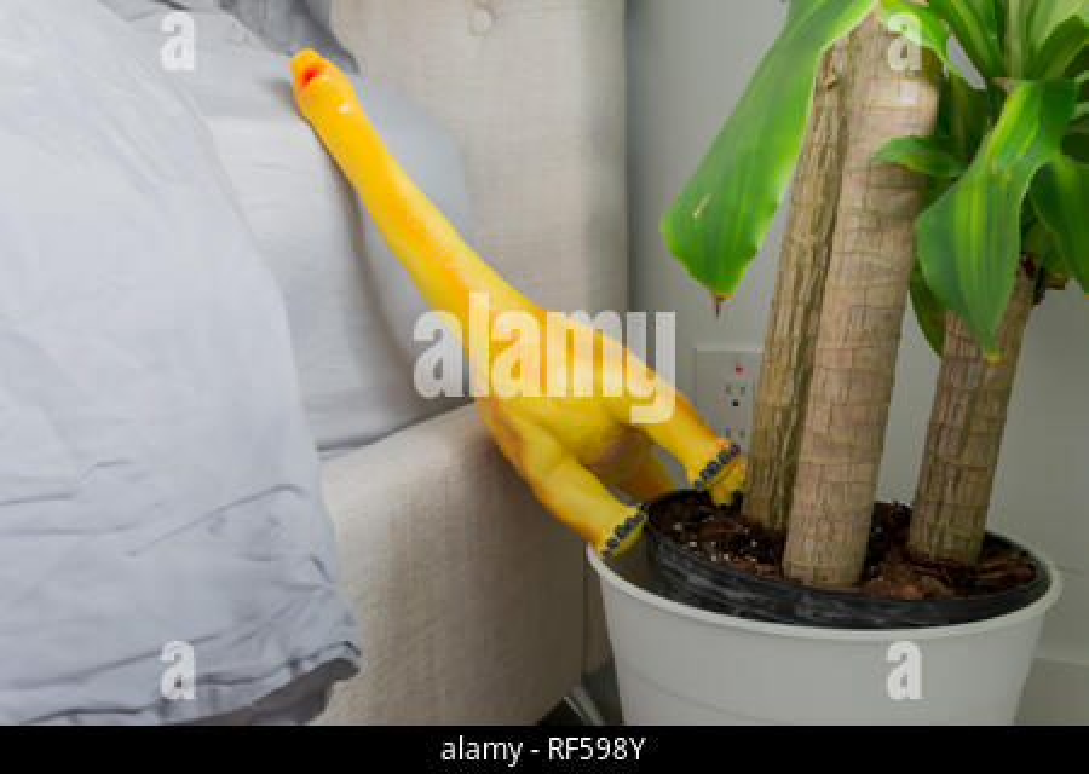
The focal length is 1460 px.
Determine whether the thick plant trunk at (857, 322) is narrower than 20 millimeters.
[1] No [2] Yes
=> 1
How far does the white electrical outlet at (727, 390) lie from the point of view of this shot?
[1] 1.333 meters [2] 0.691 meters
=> 1
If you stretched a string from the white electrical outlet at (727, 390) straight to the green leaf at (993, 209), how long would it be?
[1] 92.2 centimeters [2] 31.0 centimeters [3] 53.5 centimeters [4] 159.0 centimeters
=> 3
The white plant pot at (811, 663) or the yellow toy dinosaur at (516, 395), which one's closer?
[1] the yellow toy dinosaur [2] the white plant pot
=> 2
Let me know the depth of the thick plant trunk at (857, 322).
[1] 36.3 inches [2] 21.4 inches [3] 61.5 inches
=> 1
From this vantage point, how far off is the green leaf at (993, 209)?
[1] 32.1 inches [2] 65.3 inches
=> 1
